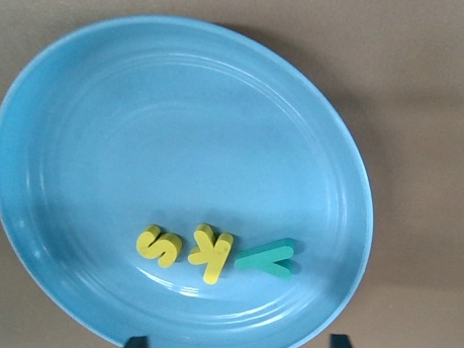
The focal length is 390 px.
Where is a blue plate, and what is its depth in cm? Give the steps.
Pixel: (141, 125)
Edges: (15, 80), (348, 302)
Size in pixels = √((348 − 15)² + (302 − 80)²) = 400 px
Real size ≈ 19.2 cm
Distance from the camera = focal length × real size / size in pixels = 390 × 19.2 / 400 = 18.7 cm
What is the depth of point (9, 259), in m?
0.262
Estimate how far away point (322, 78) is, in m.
0.187
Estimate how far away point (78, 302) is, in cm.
24.2
